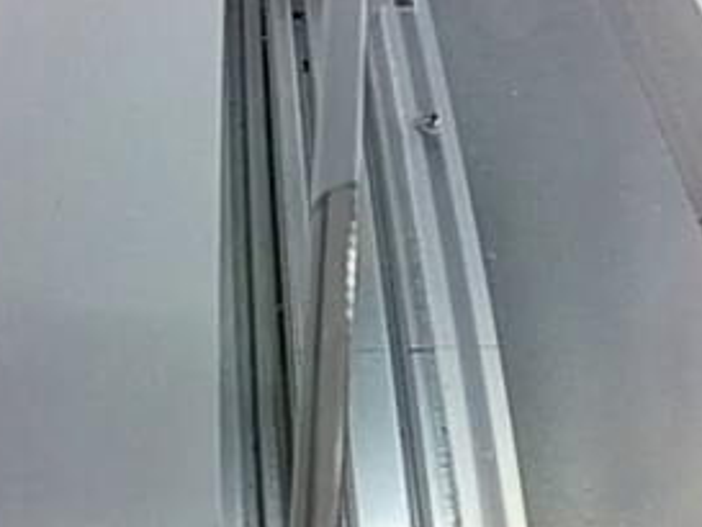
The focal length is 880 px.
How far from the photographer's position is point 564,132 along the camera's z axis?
1.481 ft

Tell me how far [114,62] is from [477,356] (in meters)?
0.238

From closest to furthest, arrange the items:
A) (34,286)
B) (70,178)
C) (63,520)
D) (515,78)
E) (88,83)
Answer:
(63,520) < (34,286) < (70,178) < (88,83) < (515,78)

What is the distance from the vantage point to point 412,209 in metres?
0.405

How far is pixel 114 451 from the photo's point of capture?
337 millimetres

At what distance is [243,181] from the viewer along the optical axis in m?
0.414

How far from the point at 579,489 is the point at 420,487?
0.070m

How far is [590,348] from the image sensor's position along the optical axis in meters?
0.387

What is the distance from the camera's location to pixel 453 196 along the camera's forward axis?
16.18 inches

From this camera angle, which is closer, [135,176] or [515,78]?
[135,176]

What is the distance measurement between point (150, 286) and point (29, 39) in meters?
0.167

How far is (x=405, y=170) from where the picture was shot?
41.5 cm

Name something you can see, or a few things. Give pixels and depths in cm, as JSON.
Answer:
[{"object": "aluminium rail", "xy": [410, 330], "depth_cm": 37.3}]

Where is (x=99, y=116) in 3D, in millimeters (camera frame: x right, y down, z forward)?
(-125, -73, 419)

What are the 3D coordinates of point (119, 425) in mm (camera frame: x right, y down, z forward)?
(-94, 66, 343)

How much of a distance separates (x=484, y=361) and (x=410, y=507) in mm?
73

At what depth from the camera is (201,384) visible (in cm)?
35.8

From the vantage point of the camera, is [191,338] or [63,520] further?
[191,338]
